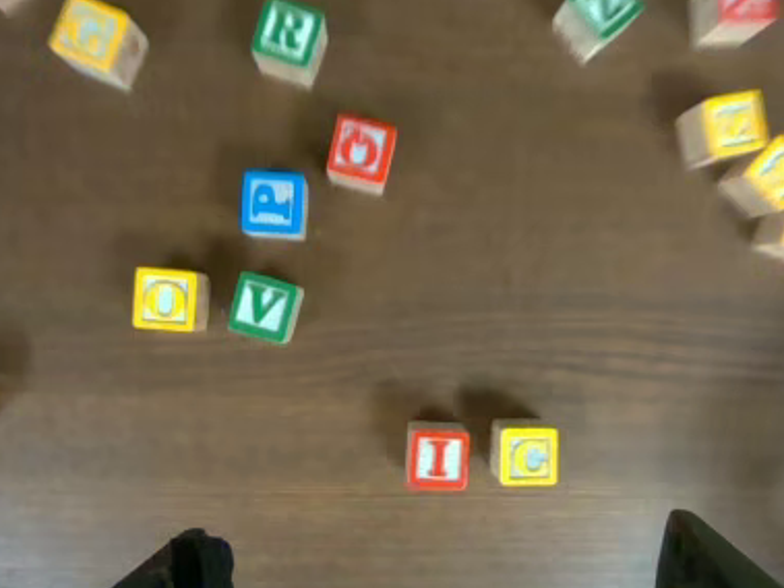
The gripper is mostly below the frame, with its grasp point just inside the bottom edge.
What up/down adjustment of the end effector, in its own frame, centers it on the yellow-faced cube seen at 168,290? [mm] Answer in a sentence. The TCP, moving up or down in the end effector's frame to center on the yellow-faced cube seen at 168,290, needs to go 61mm down.
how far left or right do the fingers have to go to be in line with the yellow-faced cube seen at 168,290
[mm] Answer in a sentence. To be in line with the yellow-faced cube seen at 168,290, the fingertips should slide 127mm left.
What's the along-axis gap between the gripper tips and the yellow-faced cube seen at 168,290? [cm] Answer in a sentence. The gripper's remaining advance to be level with the yellow-faced cube seen at 168,290 is 24.0cm.
